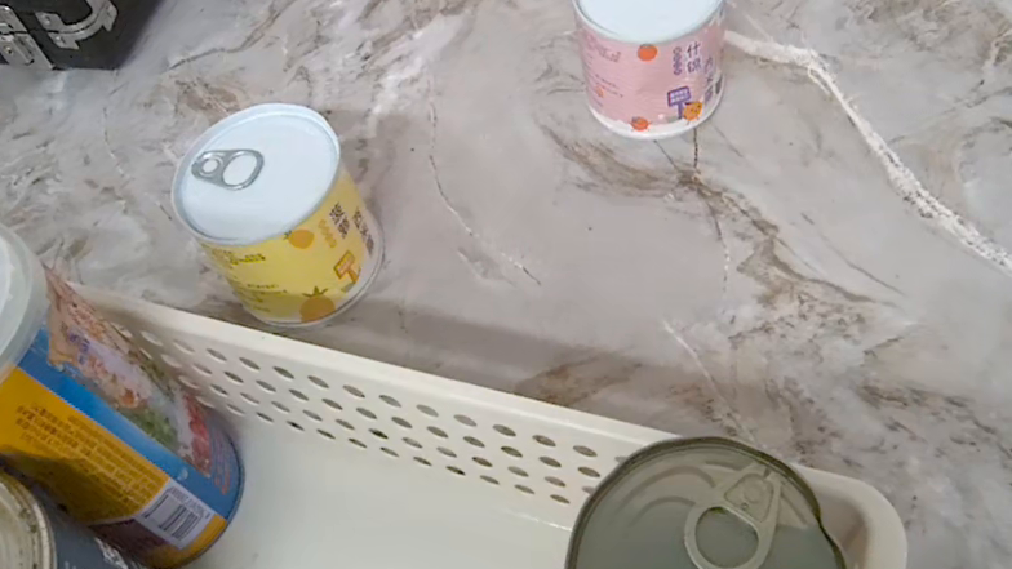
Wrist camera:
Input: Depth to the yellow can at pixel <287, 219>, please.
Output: 36.7 centimetres
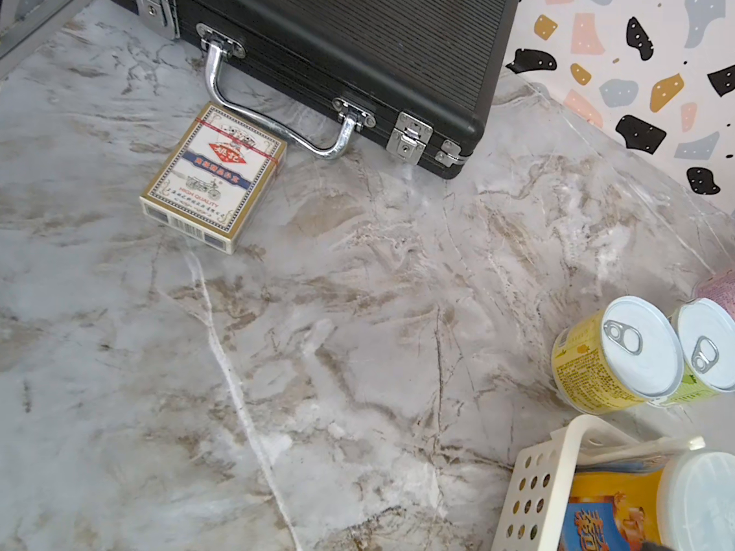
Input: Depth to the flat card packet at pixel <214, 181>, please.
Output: 29.1 centimetres
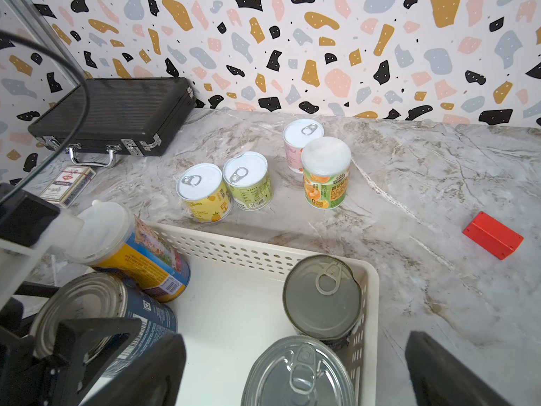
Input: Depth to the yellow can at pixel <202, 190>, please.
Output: 37.3 centimetres
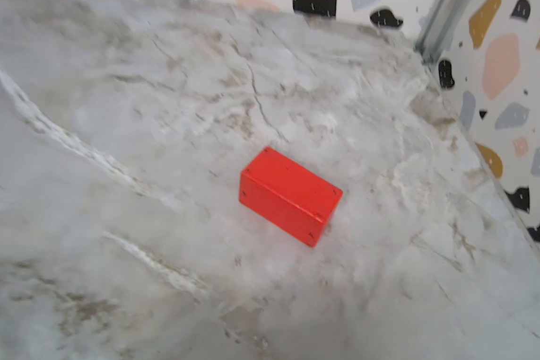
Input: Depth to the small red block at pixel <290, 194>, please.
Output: 18.8 centimetres
